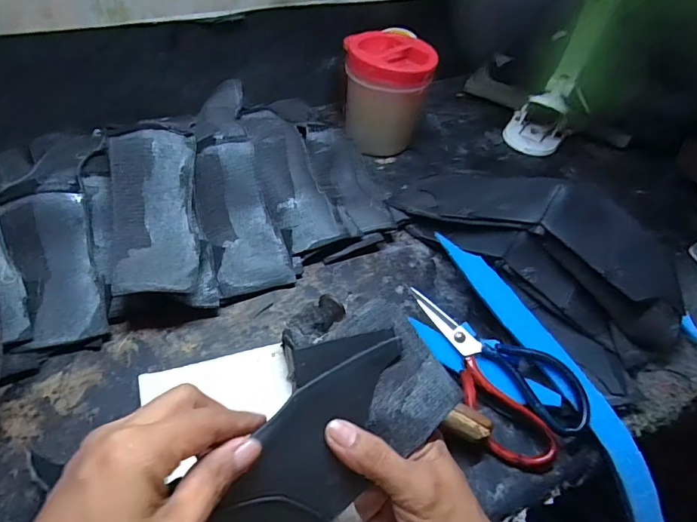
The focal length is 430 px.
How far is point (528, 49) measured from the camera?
0.76 meters

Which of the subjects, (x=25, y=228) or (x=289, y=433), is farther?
(x=25, y=228)

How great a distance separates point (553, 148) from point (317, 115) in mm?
382

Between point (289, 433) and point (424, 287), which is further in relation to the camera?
point (424, 287)

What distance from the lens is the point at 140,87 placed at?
602 millimetres

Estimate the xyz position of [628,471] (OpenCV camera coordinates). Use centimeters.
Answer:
(24.0, 18.3, 40.2)

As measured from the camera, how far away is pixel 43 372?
1.252 feet

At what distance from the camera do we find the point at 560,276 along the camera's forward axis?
0.46 meters

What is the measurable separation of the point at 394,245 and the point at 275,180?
0.17m

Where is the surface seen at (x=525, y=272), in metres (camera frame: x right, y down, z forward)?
(0.180, 0.012, 0.468)

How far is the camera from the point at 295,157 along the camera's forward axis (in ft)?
1.74

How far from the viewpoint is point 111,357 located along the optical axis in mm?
402

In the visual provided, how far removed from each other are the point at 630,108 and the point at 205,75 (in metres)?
0.66

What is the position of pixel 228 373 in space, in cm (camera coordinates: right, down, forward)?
(-11.1, 10.3, 38.7)

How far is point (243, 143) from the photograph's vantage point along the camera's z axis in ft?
1.59

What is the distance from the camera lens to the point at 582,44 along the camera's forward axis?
0.64 meters

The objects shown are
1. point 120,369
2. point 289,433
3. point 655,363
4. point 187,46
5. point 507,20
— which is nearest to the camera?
point 289,433

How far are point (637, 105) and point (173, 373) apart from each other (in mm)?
763

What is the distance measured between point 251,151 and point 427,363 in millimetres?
332

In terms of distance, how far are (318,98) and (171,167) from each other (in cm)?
40.1

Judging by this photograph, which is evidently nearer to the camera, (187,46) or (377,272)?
(377,272)

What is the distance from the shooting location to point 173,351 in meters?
0.42

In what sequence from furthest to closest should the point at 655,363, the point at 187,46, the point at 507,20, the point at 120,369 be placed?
the point at 507,20 > the point at 187,46 > the point at 655,363 > the point at 120,369
